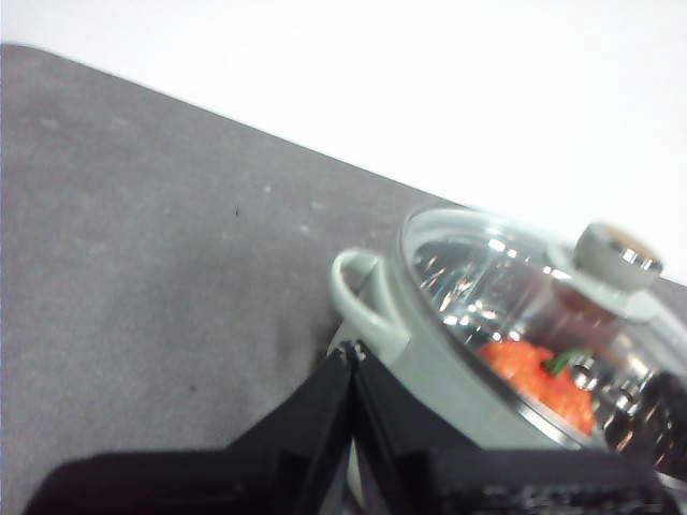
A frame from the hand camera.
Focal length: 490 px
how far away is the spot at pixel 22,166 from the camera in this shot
Roughly 44.6 cm from the viewpoint.

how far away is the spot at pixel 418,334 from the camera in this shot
Roughly 24.8 cm from the viewpoint.

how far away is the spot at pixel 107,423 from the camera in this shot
Roughly 27.9 cm from the viewpoint.

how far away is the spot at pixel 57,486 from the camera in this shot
Roughly 5.3 cm from the viewpoint.

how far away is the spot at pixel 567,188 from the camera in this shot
Roughly 87.7 cm from the viewpoint.

